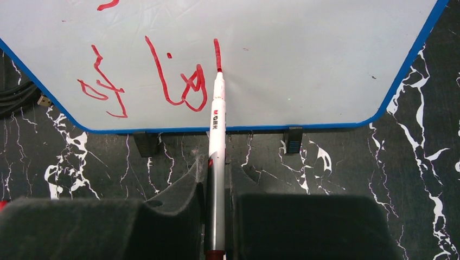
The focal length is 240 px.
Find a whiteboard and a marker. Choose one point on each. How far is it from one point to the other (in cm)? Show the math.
Whiteboard: at (325, 59), depth ≈ 16.5 cm
Marker: at (217, 125), depth ≈ 14.9 cm
Offset across the image ≈ 8.9 cm
Depth offset = 16.5 - 14.9 = 1.6 cm
Distance = √(offset across the image² + depth offset²) = √(8.9² + 1.6²) = 9.0 cm
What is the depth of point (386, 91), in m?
0.183
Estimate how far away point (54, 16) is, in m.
0.152
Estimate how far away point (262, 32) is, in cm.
15.3
